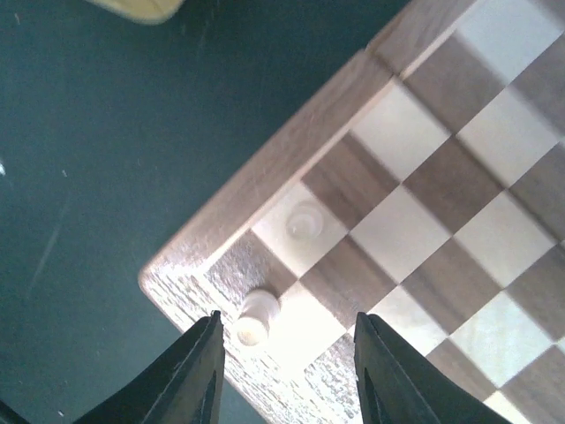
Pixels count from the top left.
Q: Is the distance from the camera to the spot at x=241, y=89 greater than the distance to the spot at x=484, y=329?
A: yes
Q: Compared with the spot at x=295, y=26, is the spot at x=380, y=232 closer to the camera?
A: yes
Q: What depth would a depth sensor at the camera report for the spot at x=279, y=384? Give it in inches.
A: approx. 6.0in
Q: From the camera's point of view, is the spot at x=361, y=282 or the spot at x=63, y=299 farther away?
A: the spot at x=63, y=299
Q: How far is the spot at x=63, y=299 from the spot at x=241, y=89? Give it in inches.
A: approx. 5.8in
